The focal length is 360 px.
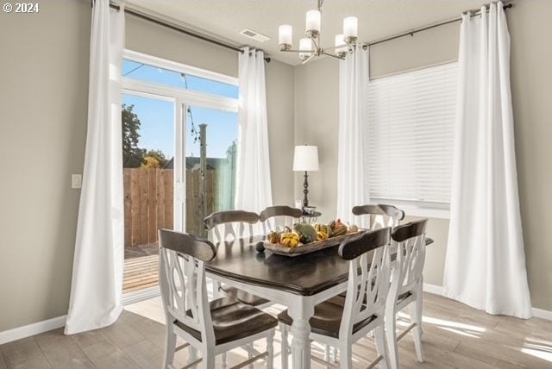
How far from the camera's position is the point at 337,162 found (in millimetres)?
4449

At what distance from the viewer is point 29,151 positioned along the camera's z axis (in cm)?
272

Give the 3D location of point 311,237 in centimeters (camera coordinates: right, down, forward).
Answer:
(22, 33, 223)

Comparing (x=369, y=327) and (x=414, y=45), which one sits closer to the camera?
(x=369, y=327)

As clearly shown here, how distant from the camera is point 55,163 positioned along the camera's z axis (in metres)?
2.85

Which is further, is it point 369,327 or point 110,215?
point 110,215

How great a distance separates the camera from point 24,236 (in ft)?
8.93

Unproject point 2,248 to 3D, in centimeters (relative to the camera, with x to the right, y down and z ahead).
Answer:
(-202, 47, 262)

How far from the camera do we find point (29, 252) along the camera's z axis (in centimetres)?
275

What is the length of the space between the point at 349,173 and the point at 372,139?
1.61 feet

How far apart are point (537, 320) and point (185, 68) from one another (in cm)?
403

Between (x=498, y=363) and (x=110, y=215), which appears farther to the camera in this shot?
(x=110, y=215)

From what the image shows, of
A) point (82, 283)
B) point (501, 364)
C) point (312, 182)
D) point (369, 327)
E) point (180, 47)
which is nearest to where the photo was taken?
point (369, 327)

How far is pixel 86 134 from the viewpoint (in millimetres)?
2971

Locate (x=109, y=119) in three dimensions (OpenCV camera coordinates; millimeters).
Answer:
(-1396, -547, 2996)

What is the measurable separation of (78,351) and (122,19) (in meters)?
2.68

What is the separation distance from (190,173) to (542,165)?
3334 millimetres

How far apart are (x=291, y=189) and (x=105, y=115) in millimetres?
2581

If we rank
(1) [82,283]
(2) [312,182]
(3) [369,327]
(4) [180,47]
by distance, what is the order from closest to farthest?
(3) [369,327], (1) [82,283], (4) [180,47], (2) [312,182]

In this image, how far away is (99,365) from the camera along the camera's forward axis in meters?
2.33

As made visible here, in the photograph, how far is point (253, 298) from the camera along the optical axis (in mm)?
2275

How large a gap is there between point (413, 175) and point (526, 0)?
1.82 metres

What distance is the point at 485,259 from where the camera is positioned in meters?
3.22
